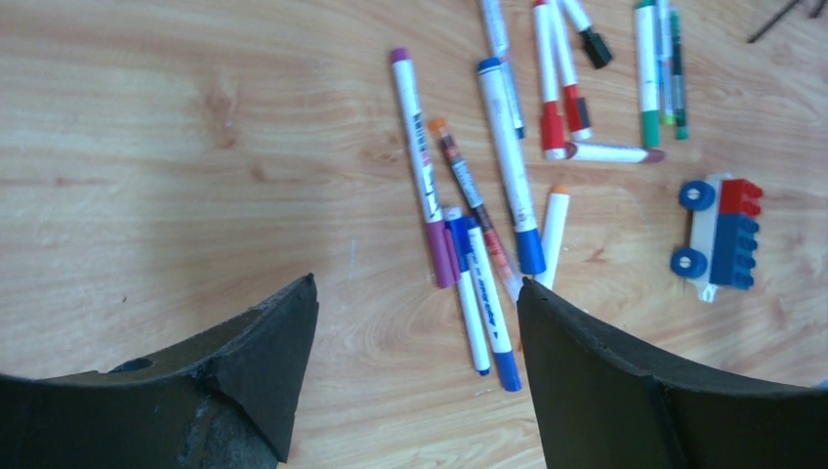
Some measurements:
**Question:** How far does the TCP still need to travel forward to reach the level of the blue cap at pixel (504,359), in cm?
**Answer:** Close to 3.3 cm.

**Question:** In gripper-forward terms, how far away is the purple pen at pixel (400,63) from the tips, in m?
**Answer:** Roughly 0.144 m ahead of the tips.

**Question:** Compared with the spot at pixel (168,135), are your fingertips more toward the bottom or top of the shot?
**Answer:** The fingertips are closer to the bottom edge than the spot at pixel (168,135).

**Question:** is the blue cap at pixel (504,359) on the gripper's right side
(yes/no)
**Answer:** Yes

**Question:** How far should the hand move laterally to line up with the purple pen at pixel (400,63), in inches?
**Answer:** About 0.4 in to the left.

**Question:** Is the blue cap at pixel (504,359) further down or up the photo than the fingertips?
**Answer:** The blue cap at pixel (504,359) is further down in the photo.

